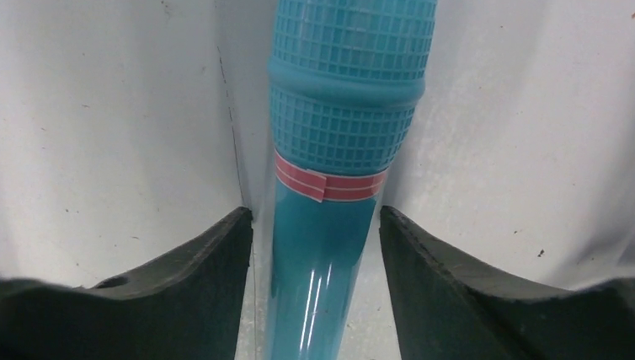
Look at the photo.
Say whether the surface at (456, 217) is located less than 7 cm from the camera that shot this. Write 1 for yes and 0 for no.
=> 0
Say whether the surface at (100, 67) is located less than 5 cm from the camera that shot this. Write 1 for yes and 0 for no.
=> 0
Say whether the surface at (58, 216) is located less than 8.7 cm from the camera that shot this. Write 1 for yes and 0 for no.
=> 0
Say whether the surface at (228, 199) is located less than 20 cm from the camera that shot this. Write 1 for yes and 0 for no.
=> 1
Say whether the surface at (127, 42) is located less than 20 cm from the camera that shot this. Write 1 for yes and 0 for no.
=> 1
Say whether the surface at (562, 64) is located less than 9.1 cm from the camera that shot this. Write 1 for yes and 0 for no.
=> 0
